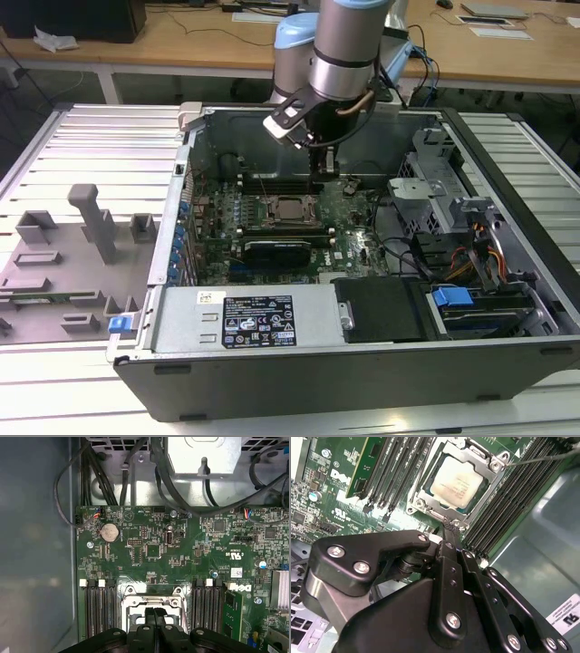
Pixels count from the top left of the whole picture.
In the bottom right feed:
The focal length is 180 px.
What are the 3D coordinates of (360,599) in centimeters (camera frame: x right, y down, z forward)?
(-2.8, 2.1, 6.8)

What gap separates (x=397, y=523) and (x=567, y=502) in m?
0.173

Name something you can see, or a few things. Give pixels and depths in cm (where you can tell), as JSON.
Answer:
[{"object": "cpu cover", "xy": [424, 490], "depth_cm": 18.1}, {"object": "teal case wall", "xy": [535, 550], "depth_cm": 17.6}, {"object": "thin wire lever", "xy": [543, 457]}]

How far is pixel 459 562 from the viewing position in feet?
0.399

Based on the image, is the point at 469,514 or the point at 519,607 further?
the point at 469,514

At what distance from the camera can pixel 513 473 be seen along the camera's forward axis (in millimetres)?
182

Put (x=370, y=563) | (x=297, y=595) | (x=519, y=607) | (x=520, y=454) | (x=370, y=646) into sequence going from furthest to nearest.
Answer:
(x=297, y=595), (x=520, y=454), (x=519, y=607), (x=370, y=563), (x=370, y=646)

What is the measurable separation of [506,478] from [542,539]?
0.072 meters

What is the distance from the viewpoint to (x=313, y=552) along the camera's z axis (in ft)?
0.212

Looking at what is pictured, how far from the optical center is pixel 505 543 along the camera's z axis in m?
0.217

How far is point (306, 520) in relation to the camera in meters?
0.195

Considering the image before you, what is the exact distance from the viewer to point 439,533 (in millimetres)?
155

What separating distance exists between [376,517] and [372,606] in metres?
0.132

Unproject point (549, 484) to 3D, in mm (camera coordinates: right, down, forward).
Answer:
(123, -64, 189)

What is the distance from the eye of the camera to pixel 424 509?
191 millimetres

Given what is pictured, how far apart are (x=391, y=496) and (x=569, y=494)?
0.175 m

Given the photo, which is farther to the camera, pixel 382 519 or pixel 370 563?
pixel 382 519

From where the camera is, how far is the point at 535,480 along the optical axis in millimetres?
185
